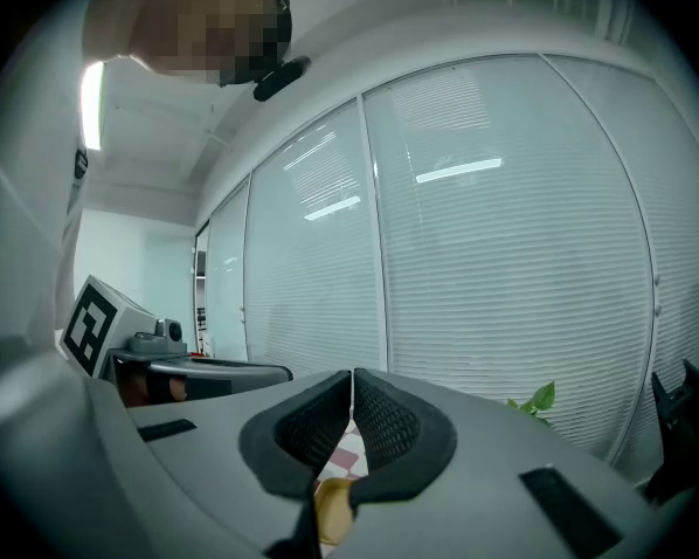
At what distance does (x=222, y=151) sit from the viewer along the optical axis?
1931 millimetres

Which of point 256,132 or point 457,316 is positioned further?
point 256,132

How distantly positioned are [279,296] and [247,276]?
421mm

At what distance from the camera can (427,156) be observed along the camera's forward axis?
580 mm

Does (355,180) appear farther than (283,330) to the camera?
No

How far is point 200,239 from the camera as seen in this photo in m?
2.239

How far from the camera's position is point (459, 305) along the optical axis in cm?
51.5

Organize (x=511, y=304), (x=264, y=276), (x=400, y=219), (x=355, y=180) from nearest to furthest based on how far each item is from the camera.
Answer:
1. (x=511, y=304)
2. (x=400, y=219)
3. (x=355, y=180)
4. (x=264, y=276)

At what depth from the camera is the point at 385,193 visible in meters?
0.672

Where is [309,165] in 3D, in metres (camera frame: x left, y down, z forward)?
(0.239, -0.663, 0.918)

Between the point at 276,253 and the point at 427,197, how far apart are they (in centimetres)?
85.6

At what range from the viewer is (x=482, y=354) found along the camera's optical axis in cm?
46.1

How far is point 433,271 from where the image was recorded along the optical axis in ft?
1.865

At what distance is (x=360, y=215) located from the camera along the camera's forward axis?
725 millimetres

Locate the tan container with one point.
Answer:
(332, 508)

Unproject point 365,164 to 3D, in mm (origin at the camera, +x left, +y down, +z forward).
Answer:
(-68, -526, 722)

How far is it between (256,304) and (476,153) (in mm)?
1405

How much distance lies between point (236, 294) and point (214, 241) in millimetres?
913
